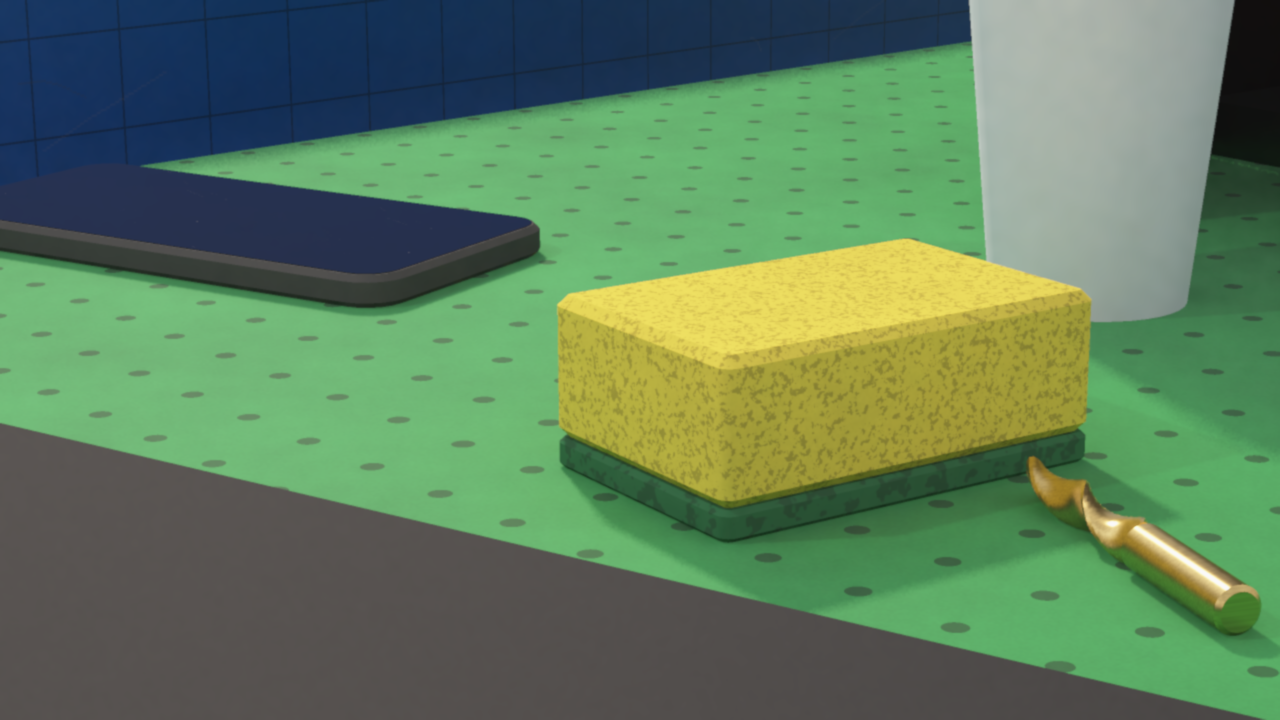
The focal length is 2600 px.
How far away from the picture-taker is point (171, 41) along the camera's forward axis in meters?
0.898

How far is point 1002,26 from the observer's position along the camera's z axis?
0.584 m

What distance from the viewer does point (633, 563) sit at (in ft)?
1.450

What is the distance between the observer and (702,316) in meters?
0.469

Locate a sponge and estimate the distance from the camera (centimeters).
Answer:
[820, 384], 45.4 centimeters

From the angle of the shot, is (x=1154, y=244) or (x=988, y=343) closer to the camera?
(x=988, y=343)

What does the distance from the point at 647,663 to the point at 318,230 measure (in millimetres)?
306

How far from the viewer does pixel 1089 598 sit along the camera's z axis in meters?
0.425

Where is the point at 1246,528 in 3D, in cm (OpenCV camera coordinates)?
(10.7, 3.0, 45.8)

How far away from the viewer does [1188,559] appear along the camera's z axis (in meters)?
0.418

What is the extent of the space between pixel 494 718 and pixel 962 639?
92mm

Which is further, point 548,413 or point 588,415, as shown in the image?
point 548,413

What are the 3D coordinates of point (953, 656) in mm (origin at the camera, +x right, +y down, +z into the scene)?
(45, 42, 370)

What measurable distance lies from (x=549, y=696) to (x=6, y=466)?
0.143 meters

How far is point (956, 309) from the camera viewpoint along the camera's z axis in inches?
18.61

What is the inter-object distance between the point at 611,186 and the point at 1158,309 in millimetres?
197

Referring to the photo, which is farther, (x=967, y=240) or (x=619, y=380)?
(x=967, y=240)

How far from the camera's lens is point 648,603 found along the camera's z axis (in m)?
0.390
